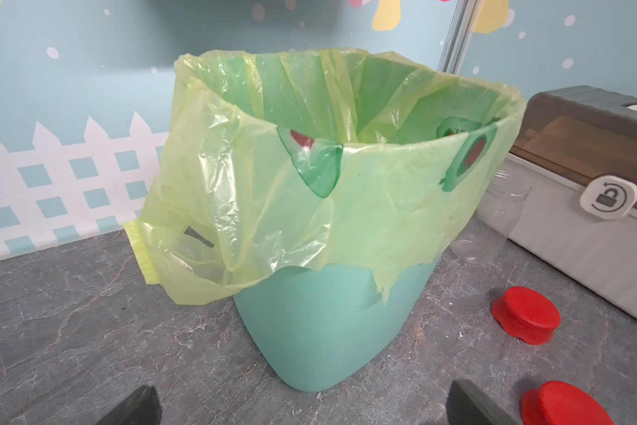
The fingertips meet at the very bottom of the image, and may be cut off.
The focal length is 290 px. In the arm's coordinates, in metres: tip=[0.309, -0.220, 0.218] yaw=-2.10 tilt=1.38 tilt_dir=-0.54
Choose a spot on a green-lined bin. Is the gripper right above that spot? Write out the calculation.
Green-lined bin: pixel (326, 331)
Spot straight below the gripper: below the image
Offset right in the image ≈ 0.024 m
Offset up in the image ≈ 0.086 m
Image right, in the arm's axes = (cos(yaw), sin(yaw)) = (cos(-2.10), sin(-2.10)) = (-0.505, -0.863)
Image up, in the arm's axes = (-sin(yaw), cos(yaw)) = (0.863, -0.505)
Move = offset right · image right + offset up · image up = 0.024 · (-0.505, -0.863) + 0.086 · (0.863, -0.505) = (0.062, -0.064) m
Goal = tip + move = (0.309, -0.220) + (0.062, -0.064) = (0.371, -0.284) m
Distance to move = √(0.062² + (-0.064)²) = 0.089 m
Lined up (within 0.02 m)? 0.089 ≥ 0.02, so no
